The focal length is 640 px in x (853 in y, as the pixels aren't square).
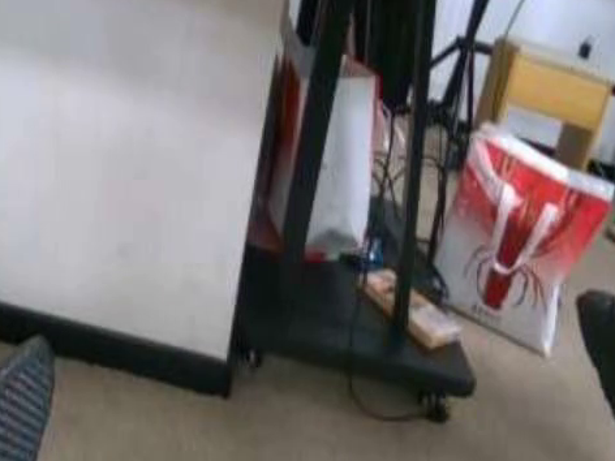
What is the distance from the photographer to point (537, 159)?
4.547 ft

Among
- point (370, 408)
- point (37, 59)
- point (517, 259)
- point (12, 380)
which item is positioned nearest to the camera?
point (12, 380)

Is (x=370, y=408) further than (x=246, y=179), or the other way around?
(x=370, y=408)

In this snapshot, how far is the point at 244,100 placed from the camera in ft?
2.817

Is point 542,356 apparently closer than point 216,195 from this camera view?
No

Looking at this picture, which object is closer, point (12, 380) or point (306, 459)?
point (12, 380)

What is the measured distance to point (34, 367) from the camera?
0.338ft

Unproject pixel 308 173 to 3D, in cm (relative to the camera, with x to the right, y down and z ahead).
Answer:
(0.1, -6.5, 101.4)

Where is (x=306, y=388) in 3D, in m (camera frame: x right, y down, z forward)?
(-0.001, 0.201, 1.058)

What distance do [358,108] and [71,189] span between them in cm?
50.2

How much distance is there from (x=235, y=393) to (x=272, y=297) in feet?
0.536

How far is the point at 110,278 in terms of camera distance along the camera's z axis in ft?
3.006

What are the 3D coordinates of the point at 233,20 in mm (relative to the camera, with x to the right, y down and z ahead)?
(-96, -203, 828)

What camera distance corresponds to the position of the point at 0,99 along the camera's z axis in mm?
832

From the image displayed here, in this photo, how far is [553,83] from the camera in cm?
217.4

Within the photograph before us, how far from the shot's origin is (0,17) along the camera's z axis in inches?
31.59

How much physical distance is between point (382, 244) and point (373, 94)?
31.5 centimetres

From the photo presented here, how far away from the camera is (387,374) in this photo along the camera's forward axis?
41.62 inches

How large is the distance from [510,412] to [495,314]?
263 mm

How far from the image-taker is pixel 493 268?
1.390m

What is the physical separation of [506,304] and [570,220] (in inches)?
7.24

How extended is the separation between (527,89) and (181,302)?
5.241 ft

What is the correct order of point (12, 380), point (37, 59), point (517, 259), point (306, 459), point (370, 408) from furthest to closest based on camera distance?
1. point (517, 259)
2. point (370, 408)
3. point (306, 459)
4. point (37, 59)
5. point (12, 380)
